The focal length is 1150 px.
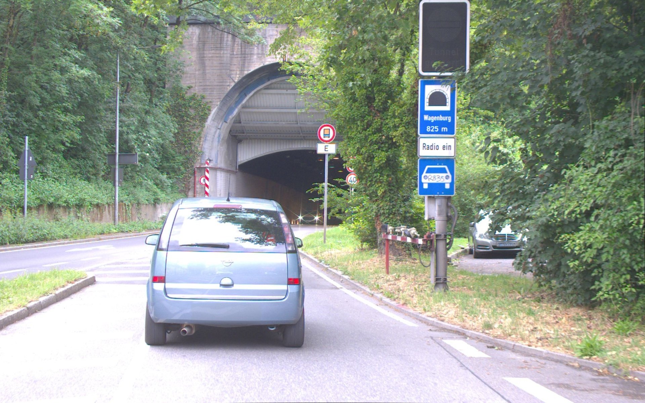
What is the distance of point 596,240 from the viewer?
12997mm

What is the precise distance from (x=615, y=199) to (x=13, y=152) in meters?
33.1

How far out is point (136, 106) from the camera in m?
56.7

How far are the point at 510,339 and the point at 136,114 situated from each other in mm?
52192

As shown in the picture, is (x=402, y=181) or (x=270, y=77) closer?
(x=402, y=181)

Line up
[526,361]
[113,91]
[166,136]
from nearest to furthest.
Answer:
1. [526,361]
2. [113,91]
3. [166,136]

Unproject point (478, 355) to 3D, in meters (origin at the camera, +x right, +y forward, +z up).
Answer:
(1.70, 12.41, -1.69)

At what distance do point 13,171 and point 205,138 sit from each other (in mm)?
31904

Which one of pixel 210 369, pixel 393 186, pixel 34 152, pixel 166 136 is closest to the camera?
pixel 210 369

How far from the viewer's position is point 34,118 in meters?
45.5

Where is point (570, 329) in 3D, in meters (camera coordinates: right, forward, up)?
(2.97, 13.64, -1.55)

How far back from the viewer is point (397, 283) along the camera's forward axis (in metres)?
20.8

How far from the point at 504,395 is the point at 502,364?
2.02m

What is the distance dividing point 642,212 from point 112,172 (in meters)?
44.6

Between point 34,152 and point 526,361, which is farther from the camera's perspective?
point 34,152

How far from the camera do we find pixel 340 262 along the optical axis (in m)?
26.9

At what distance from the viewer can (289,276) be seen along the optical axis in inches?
446

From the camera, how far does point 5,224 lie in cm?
3529

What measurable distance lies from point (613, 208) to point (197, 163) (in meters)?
60.7

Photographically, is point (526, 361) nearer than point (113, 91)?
Yes

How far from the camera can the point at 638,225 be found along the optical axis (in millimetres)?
12896

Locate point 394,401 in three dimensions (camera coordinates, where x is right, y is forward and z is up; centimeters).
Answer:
(59, 915, -161)

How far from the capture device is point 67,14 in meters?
46.1
